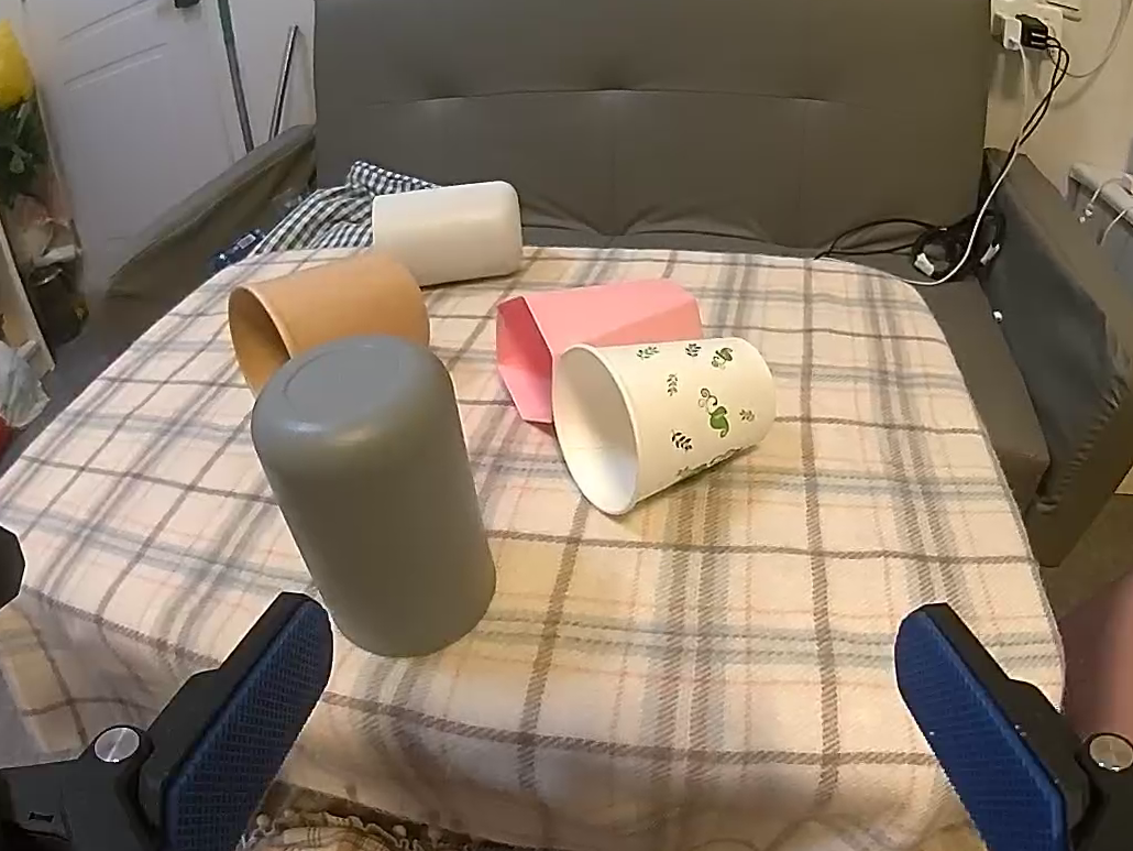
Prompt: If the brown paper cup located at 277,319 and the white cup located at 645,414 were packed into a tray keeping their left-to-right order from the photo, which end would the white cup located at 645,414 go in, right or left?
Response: right

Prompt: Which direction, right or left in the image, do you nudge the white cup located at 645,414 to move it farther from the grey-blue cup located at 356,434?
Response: right

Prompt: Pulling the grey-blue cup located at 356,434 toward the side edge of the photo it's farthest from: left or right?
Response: right

